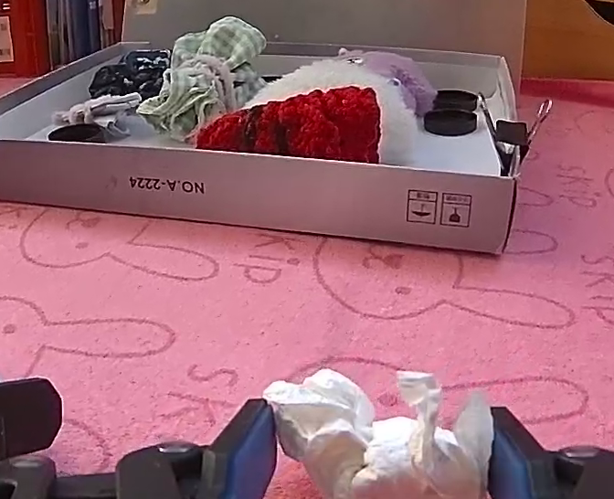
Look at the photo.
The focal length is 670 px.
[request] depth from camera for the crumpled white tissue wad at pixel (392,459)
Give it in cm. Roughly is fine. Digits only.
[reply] 12
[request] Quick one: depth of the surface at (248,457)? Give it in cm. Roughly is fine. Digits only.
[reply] 11
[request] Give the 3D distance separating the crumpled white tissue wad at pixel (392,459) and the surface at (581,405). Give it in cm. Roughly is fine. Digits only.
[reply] 11
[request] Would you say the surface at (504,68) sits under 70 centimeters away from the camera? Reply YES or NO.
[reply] YES.
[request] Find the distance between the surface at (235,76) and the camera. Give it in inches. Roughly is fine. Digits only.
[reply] 16
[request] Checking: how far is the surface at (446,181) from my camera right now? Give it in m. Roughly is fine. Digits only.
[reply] 0.27
